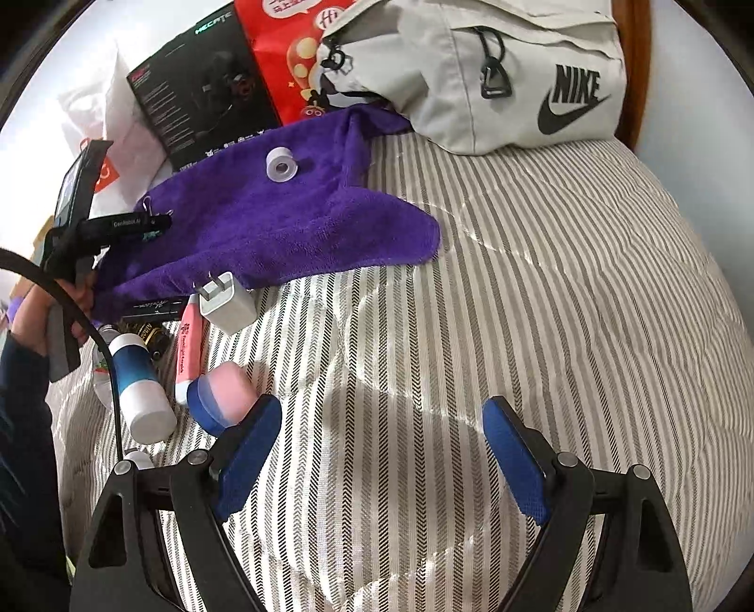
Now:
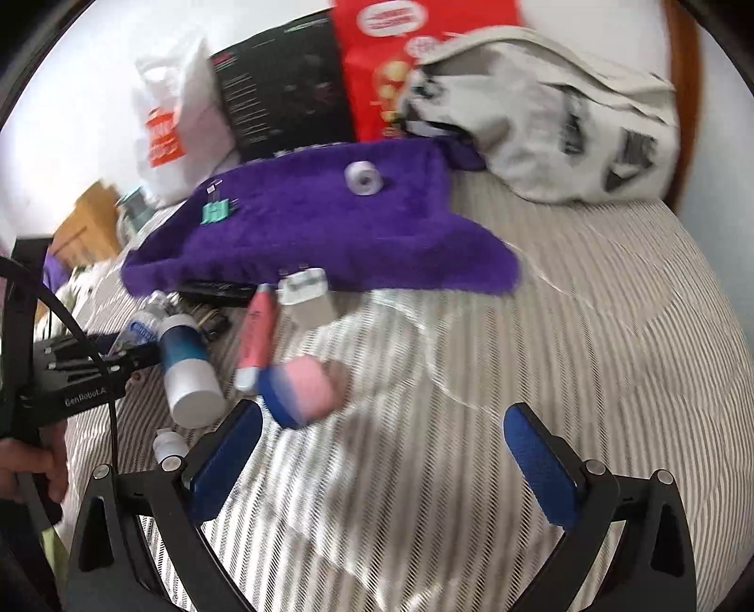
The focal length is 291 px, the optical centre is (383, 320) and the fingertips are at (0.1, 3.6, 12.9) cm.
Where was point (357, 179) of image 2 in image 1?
[275, 167]
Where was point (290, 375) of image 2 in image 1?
[213, 384]
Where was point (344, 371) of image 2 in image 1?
[265, 371]
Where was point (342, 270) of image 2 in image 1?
[253, 268]
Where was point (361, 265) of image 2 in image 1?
[271, 259]
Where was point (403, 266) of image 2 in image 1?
[312, 252]
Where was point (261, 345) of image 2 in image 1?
[192, 358]
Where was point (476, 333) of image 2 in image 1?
[394, 311]
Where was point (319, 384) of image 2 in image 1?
[239, 389]
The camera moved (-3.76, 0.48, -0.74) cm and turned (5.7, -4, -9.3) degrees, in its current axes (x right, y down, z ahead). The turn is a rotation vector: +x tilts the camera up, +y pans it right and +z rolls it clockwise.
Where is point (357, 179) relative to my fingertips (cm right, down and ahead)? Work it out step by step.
In image 1: (275, 167)
Lens distortion: too large to triangulate
Estimated depth ≈ 25.7 cm
Right of the camera ≈ -2.4 cm
Down from the camera ≈ -13.7 cm
From the fingertips = (right, down, depth) - fingertips = (-2.4, -13.7, 25.7) - (0.1, 3.6, 12.9) = (-2.5, -17.3, 12.8) cm
Between the fingers? no
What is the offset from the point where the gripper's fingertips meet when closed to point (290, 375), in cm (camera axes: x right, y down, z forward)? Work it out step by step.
In image 1: (213, 384)
Lens distortion: too large to triangulate
Estimated depth ≈ 14.0 cm
Right of the camera ≈ -4.7 cm
Down from the camera ≈ 2.8 cm
From the fingertips = (right, down, depth) - fingertips = (-4.7, 2.8, 14.0) - (0.1, 3.6, 12.9) = (-4.8, -0.8, 1.1) cm
Between the fingers? maybe
